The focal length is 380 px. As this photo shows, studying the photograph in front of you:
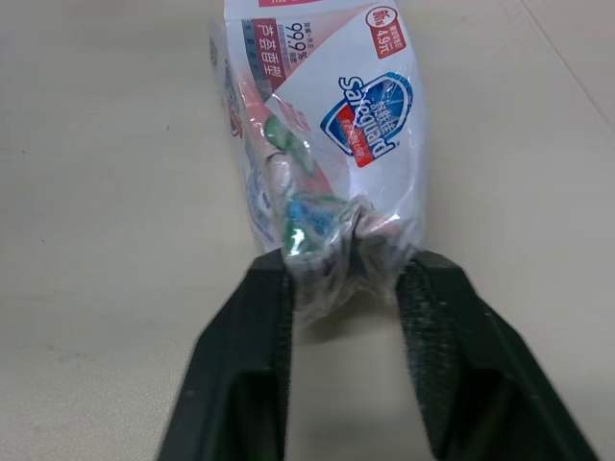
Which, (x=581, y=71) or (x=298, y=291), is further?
(x=581, y=71)

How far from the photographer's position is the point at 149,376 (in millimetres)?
106

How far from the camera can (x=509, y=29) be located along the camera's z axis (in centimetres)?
17.8

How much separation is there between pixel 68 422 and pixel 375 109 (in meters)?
0.119

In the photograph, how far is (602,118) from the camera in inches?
6.16

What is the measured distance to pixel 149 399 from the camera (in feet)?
0.336

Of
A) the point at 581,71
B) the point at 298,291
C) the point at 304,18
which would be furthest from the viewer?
the point at 581,71

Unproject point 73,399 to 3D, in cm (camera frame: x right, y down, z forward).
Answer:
(-6.5, 4.6, 10.3)

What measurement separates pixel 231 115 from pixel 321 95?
35mm

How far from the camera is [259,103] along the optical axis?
0.106 meters

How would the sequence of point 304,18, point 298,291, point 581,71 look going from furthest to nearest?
point 581,71 > point 304,18 > point 298,291

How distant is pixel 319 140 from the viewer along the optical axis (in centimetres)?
9.9

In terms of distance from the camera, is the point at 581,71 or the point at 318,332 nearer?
the point at 318,332

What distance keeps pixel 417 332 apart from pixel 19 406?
10.8 cm

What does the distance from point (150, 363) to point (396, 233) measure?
7.9 cm

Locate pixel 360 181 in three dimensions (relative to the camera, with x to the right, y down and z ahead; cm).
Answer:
(1.3, -1.2, 9.2)

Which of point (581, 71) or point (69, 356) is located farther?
point (581, 71)

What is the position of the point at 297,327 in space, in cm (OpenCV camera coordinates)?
(-0.3, 2.5, 10.0)

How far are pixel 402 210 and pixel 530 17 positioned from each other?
0.539ft

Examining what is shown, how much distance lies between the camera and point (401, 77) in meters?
0.108

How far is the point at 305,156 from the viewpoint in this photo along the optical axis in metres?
0.095

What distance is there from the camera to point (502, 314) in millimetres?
114
